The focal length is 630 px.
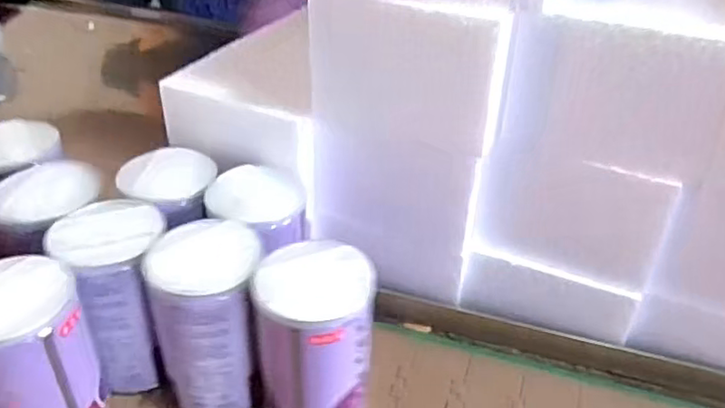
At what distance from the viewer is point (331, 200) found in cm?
46.4

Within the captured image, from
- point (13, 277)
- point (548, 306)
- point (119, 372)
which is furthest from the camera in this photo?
point (548, 306)

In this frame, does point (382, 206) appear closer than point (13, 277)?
No

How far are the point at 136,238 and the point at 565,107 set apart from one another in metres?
0.26

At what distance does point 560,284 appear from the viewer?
426 mm

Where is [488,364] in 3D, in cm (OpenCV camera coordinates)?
(8.8, 11.3, 44.2)

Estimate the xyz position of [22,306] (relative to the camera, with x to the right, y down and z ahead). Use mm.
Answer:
(-174, 53, 330)

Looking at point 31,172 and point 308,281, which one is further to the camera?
point 31,172

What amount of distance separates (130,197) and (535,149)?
0.26 metres

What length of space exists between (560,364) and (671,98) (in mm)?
206

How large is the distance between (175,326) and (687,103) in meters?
0.30

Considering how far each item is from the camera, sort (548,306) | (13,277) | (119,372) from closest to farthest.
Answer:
(13,277)
(119,372)
(548,306)

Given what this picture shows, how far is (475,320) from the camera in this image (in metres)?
0.47

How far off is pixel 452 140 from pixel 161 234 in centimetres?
18.3

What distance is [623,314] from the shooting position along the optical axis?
414 mm

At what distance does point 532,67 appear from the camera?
0.35 meters

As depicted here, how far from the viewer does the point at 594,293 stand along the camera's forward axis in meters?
0.42

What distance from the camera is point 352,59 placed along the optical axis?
371 mm

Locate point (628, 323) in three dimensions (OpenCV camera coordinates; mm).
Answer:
(177, 79, 415)

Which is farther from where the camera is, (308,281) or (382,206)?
(382,206)

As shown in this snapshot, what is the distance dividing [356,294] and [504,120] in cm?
14.1

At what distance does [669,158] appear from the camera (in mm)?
352

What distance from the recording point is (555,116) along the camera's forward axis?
0.37 meters
